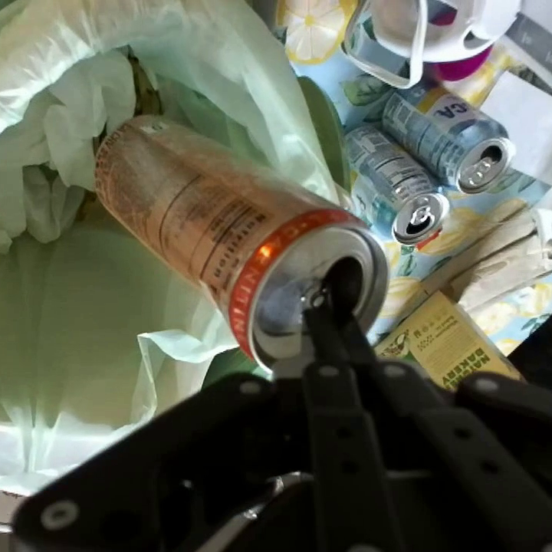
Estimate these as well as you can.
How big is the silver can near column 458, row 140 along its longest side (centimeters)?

Approx. 12.1 centimeters

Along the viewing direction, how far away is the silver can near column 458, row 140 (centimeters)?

Approx. 45.8 centimeters

